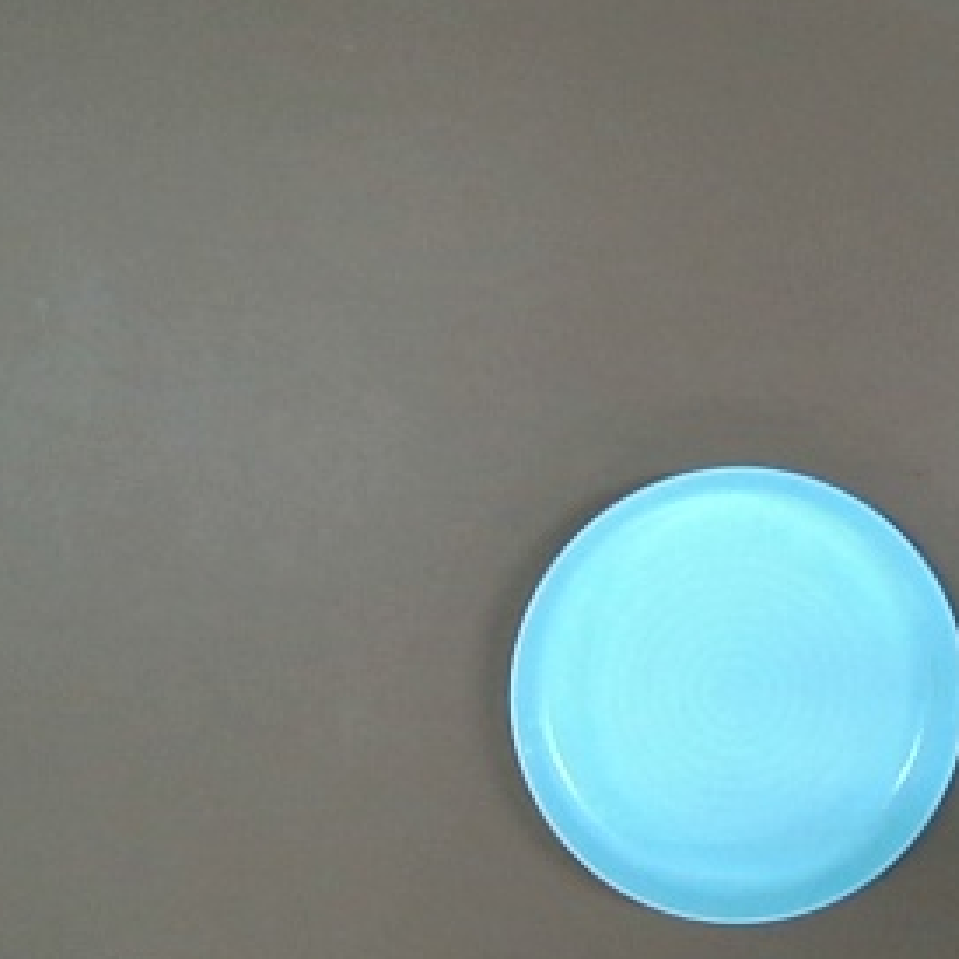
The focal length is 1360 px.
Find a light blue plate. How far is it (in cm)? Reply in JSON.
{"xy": [736, 687], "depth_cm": 56.3}
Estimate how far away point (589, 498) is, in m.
0.57
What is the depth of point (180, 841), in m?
0.56
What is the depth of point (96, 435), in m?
0.56
